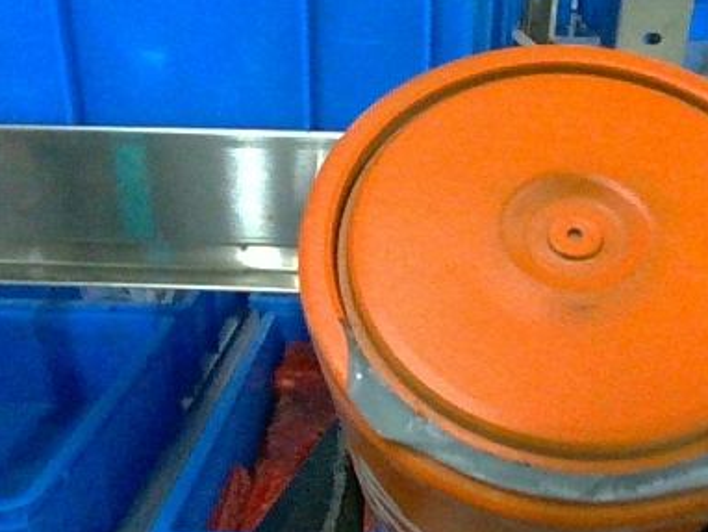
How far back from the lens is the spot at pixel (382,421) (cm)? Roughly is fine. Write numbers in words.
Six centimetres

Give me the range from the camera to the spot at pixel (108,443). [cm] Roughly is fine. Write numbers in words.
Eighty-seven centimetres

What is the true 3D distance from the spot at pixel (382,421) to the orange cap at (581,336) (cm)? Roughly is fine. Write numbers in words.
Two centimetres

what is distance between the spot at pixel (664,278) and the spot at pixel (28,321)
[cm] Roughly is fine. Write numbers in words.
One hundred nineteen centimetres

